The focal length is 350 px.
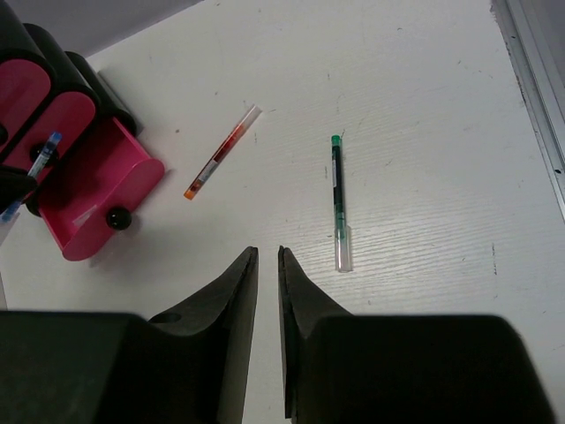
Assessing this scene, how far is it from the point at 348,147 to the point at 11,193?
34.4 cm

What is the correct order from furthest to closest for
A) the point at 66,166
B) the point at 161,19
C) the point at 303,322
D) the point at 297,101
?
the point at 161,19, the point at 66,166, the point at 297,101, the point at 303,322

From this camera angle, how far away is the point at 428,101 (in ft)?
1.121

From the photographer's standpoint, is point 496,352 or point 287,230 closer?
point 496,352

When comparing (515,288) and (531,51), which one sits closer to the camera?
(515,288)

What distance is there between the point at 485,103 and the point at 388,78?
0.099 metres

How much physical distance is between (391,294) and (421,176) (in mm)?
114

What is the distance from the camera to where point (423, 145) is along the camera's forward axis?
0.332 metres

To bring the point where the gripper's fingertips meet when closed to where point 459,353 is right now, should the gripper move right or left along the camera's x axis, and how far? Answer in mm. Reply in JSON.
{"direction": "right", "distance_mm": 23}

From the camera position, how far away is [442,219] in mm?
307

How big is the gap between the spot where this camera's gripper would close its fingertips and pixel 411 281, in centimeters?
20.0

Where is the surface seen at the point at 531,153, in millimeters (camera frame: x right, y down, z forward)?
(213, -55, 293)

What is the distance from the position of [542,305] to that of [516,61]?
222 millimetres

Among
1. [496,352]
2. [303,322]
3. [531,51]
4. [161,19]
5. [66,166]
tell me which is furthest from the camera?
[161,19]

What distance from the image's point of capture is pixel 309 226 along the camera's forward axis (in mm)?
358

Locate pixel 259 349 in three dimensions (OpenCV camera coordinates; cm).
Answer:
(-2.4, 13.2, 34.5)

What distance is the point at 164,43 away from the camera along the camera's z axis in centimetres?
53.6

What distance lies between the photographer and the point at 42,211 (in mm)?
478

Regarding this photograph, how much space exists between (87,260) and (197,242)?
187 mm

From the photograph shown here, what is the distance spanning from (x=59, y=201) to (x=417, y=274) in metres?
0.494

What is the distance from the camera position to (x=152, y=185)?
45.8 cm

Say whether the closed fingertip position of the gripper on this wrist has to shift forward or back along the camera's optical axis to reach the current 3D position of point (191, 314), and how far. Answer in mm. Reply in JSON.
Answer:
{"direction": "back", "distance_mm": 71}

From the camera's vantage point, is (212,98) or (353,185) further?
(212,98)

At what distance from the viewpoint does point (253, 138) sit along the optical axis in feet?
1.370

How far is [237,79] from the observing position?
0.454 metres

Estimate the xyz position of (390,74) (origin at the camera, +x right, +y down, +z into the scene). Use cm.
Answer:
(11.5, -15.2, 36.6)

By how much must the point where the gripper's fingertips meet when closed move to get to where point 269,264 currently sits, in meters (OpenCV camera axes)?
(-0.007, 0.033, 0.215)
